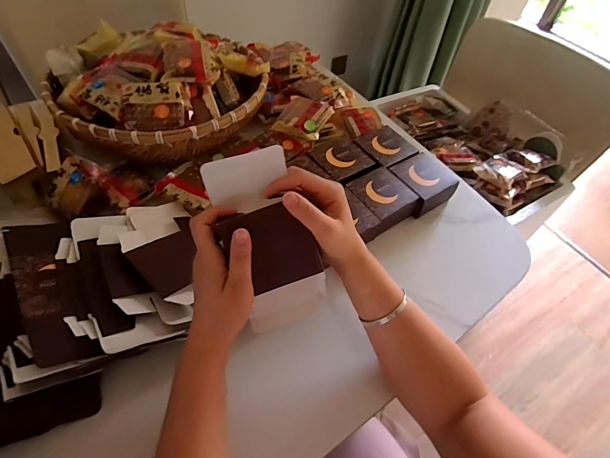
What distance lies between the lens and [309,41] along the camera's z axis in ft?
5.071

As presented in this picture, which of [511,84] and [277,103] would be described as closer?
[277,103]

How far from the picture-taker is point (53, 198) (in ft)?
1.736

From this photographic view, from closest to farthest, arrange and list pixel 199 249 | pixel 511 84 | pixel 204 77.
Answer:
pixel 199 249, pixel 204 77, pixel 511 84

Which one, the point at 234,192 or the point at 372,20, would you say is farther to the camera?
the point at 372,20

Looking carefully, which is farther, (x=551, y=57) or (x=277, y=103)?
(x=551, y=57)

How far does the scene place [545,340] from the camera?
49.60 inches

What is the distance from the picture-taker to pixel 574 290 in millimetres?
1364

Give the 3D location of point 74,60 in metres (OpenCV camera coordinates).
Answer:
(-0.382, -0.279, 0.614)

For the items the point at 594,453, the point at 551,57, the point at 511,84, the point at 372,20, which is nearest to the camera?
the point at 551,57

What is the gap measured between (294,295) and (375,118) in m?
0.416

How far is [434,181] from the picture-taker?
1.946ft

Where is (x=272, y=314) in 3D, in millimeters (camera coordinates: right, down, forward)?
(-39, 102, 443)

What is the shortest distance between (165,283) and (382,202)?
32.7 cm

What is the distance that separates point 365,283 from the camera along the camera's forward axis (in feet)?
1.331

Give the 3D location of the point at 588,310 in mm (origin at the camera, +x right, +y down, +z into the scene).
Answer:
(1025, 296, 1329)

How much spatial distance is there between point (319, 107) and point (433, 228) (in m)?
0.291

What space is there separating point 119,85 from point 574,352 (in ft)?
4.954

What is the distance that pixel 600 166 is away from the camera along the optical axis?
68.49 inches

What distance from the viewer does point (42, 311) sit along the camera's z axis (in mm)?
398

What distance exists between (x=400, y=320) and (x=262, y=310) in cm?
15.9

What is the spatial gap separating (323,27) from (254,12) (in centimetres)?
28.7

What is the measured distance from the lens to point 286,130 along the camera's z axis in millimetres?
636
